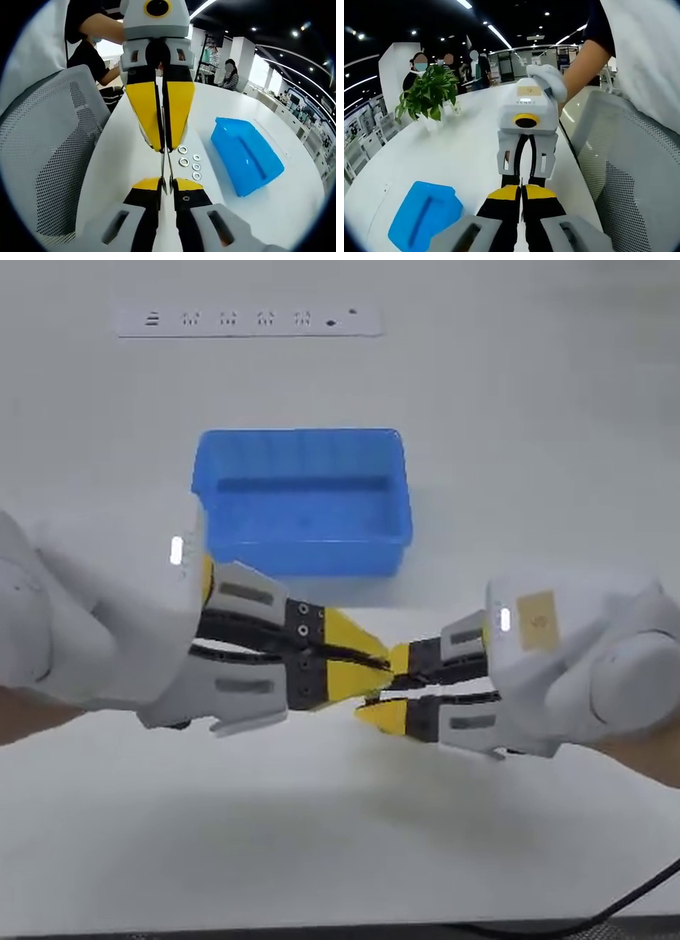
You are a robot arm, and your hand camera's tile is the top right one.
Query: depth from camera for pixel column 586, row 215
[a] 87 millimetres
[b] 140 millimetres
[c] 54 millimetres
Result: [b]
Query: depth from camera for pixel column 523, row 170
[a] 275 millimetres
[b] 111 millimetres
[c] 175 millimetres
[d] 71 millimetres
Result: [a]
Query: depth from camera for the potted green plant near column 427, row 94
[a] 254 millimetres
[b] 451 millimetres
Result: [b]
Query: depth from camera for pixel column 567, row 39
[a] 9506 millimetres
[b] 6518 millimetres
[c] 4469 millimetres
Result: [c]
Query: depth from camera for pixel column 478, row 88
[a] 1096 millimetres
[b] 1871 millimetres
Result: [b]
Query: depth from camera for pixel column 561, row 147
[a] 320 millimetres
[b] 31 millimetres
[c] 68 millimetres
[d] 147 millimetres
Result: [a]
